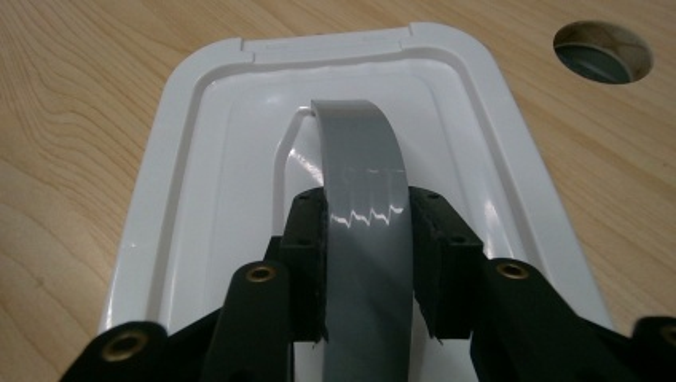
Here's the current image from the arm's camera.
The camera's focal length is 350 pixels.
Taking point (x=547, y=191) as the reference, point (x=142, y=54) is farther away by 6 centimetres.
Looking through the camera, the white rectangular lid at (x=198, y=167) is about 16 centimetres away.
The segment joining the white rectangular lid at (x=198, y=167) and point (x=614, y=124) has a length of 20 centimetres.
Going straight from point (x=142, y=54) to point (x=503, y=134) covers 20 centimetres.
From the viewpoint of this photo, point (x=300, y=269) is 7 centimetres away.
The depth of point (x=503, y=134) is 15 centimetres.
The distance between the lens and point (x=649, y=46) is 19 centimetres.
